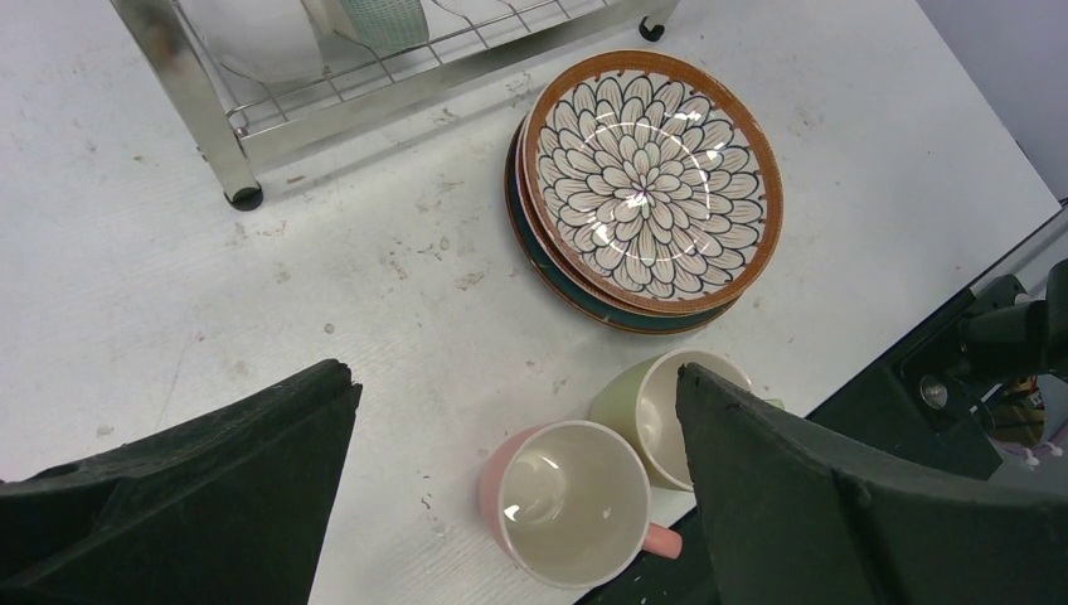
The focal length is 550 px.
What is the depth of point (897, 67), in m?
0.59
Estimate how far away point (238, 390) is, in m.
0.34
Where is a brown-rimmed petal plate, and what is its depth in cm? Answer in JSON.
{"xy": [649, 177], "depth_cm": 42.2}
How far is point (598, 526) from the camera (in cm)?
30.9
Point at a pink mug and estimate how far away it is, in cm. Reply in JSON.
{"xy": [573, 504], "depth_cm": 34.5}
